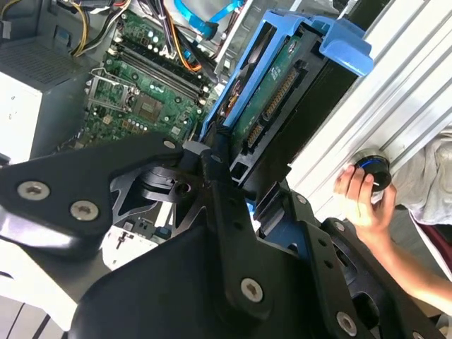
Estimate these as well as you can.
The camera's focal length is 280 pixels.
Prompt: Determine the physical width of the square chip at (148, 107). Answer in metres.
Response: It measures about 0.04 m.

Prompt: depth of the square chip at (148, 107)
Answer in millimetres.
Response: I'd say 462 mm.

